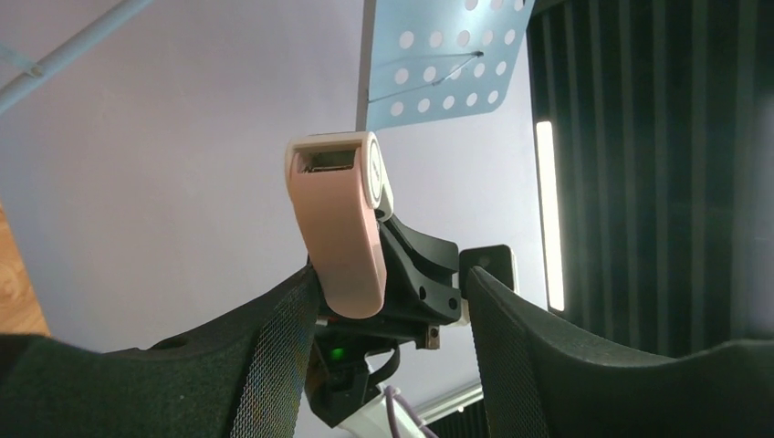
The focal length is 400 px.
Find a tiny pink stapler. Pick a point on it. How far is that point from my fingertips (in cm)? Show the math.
Where the fingertips would meet: pixel (392, 272), depth ≈ 14.9 cm
Tiny pink stapler: pixel (339, 192), depth ≈ 11.6 cm
Forward = object depth - fingertip depth = 11.6 - 14.9 = -3.3 cm
Right of the fingertips ≈ -1.5 cm
Down from the fingertips ≈ -2.8 cm
Straight-line distance = √(forward² + right² + down²) = √((-3.3)² + (-1.5)² + (-2.8)²) = 4.6 cm
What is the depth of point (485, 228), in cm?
87.0
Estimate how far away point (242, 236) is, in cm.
66.6
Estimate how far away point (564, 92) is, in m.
2.601
